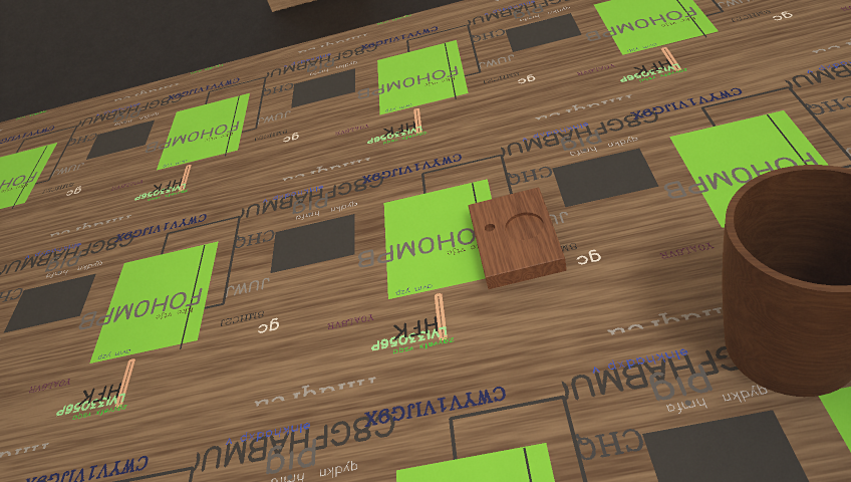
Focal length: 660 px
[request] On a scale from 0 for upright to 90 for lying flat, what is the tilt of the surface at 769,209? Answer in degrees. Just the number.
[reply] 2
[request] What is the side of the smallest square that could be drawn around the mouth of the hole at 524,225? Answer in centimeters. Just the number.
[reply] 3
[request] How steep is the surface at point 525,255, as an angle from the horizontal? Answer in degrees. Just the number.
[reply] 0
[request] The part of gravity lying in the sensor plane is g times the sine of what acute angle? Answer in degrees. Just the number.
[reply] 46
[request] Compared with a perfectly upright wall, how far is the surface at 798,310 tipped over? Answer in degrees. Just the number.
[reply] 2
